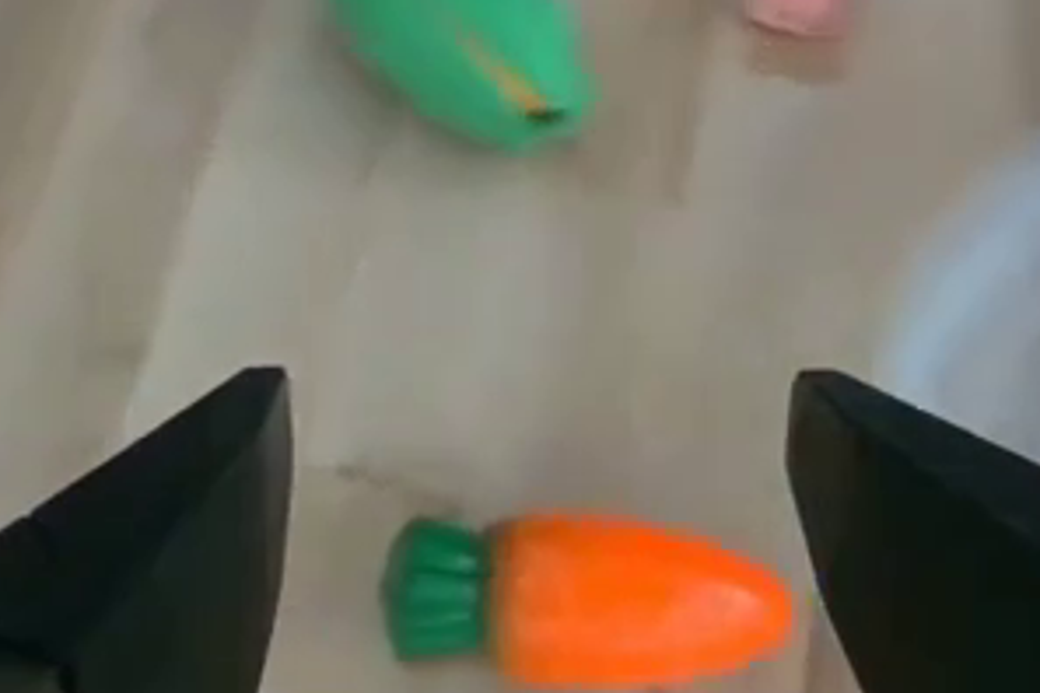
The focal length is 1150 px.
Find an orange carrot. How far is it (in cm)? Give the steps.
Pixel: (604, 600)
Endpoints: (386, 602), (789, 602)
Size in pixels = 789 - 386 = 403 px
True size ≈ 9.0 cm
Depth = focal length · true size / size in pixels = 1150 · 9.0 / 403 = 25.7 cm
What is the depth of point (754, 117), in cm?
33.2
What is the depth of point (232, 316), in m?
0.302
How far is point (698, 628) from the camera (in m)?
0.248
